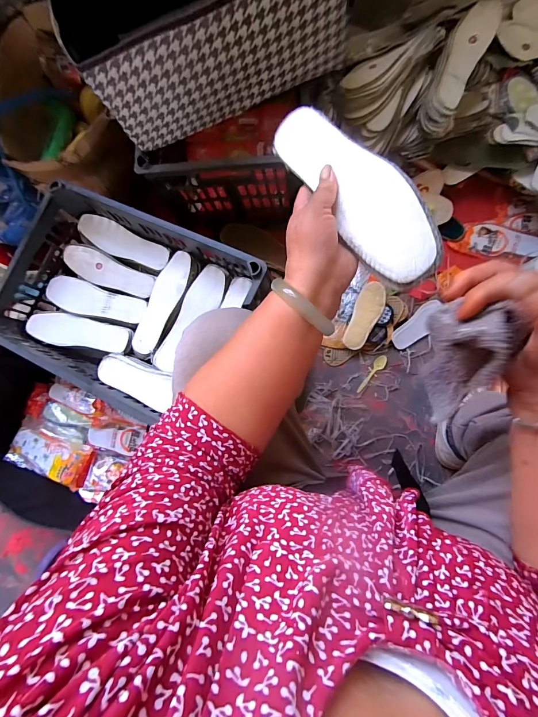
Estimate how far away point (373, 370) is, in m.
0.776
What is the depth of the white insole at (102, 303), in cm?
70.6
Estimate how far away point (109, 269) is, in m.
0.706
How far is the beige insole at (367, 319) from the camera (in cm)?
76.6
